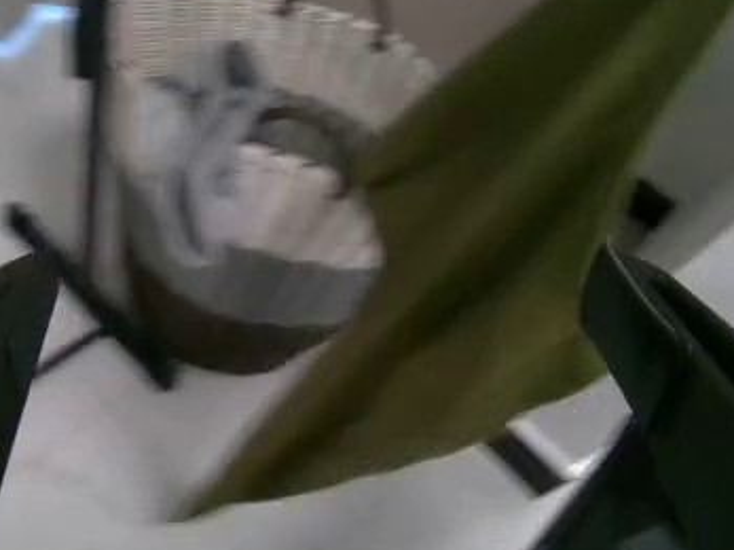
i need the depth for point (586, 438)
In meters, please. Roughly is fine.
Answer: 1.03 metres
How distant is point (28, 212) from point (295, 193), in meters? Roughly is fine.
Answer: 0.60 metres
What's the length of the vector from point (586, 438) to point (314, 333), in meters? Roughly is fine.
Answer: 0.42 metres
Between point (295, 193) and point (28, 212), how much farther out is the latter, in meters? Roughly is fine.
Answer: 0.36 metres
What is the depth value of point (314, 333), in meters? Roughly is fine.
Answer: 0.99 metres
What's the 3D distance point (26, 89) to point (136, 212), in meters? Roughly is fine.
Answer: 0.59 metres
